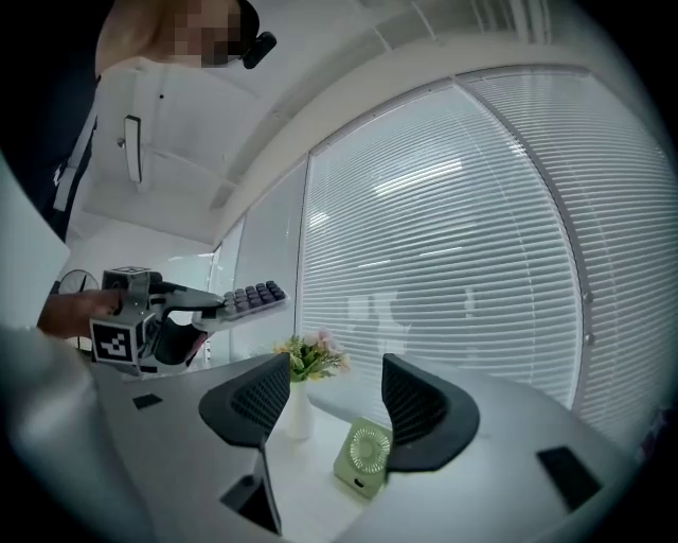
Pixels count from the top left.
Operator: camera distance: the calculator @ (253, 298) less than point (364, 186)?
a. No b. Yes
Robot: b. Yes
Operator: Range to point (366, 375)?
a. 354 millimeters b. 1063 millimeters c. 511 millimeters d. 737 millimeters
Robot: c. 511 millimeters
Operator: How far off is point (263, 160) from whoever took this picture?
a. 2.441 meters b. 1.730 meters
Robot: b. 1.730 meters
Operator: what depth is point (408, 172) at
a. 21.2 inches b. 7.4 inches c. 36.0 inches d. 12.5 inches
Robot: a. 21.2 inches
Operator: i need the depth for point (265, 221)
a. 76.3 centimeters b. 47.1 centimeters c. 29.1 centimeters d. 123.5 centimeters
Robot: d. 123.5 centimeters
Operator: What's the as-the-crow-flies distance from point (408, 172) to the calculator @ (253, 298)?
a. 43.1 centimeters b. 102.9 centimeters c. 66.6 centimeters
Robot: c. 66.6 centimeters
